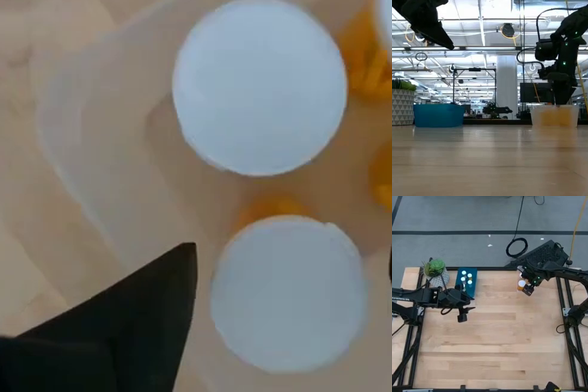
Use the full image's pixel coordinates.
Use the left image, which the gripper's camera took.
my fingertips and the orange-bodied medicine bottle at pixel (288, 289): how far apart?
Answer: 1 cm
